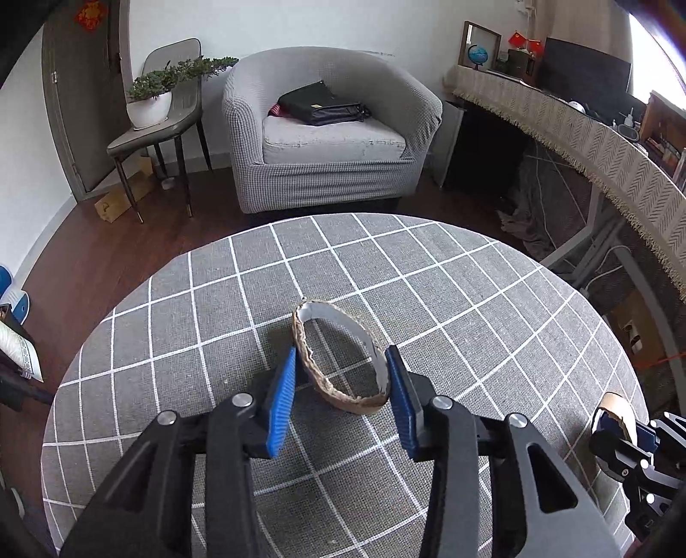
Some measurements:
Operator: Between point column 314, row 275 and the grey armchair located at column 330, row 129, what's closest to the camera?
1) point column 314, row 275 2) the grey armchair located at column 330, row 129
Robot: 1
Operator: What's the distance to the black bag located at column 322, row 103 from the camera position?
1) 1197 millimetres 2) 833 millimetres
Robot: 2
Operator: the camera and the potted plant located at column 150, row 103 less than 2000 millimetres apart?
1) Yes 2) No
Robot: 1
Operator: Which lies at the greater depth: the grey checked table located at column 215, row 309 or point column 198, row 471?
1) point column 198, row 471 2) the grey checked table located at column 215, row 309
Robot: 2
Operator: Where along the depth axis is point column 420, row 502, counting from the camera?
1) 20 millimetres 2) 10 millimetres 3) 41 millimetres 4) 83 millimetres
Robot: 4
Operator: Tell me how far into the scene point column 322, row 109 sits, measured from the camera.
1) 1342 millimetres 2) 2265 millimetres 3) 471 millimetres 4) 795 millimetres
Robot: 4
Operator: Distance of point column 296, row 392 from the lens?
1) 32 millimetres 2) 16 millimetres 3) 116 millimetres 4) 60 millimetres
Robot: 3
